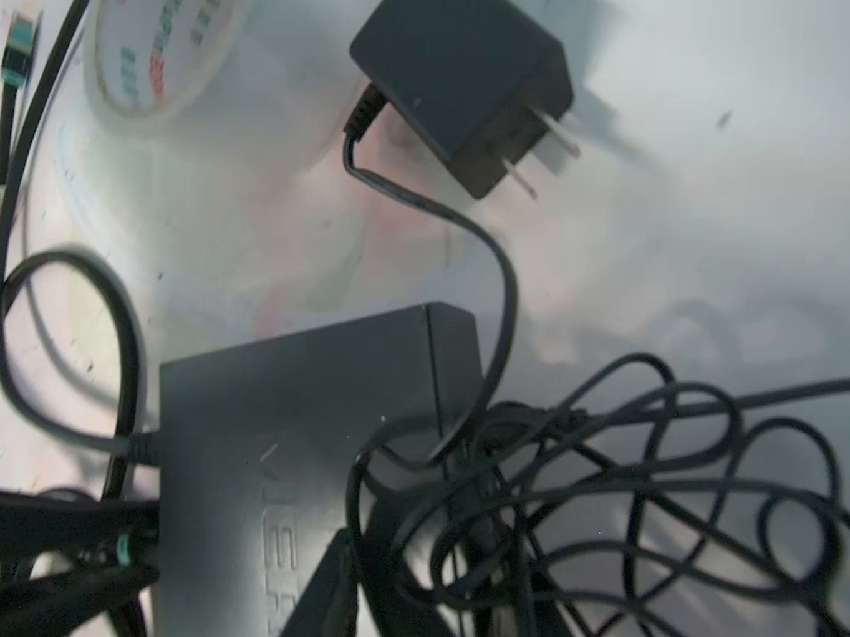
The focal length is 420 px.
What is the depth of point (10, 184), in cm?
25.0
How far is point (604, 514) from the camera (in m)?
0.098
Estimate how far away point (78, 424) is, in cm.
20.5
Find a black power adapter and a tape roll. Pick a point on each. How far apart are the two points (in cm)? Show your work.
Black power adapter: at (461, 65), depth ≈ 9.9 cm
Tape roll: at (177, 14), depth ≈ 16.4 cm
Offset across the image ≈ 11.7 cm
Depth offset = 16.4 − 9.9 = 6.5 cm
Straight-line distance = √(offset across the image² + depth offset²) = √(11.7² + 6.5²) = 13.4 cm
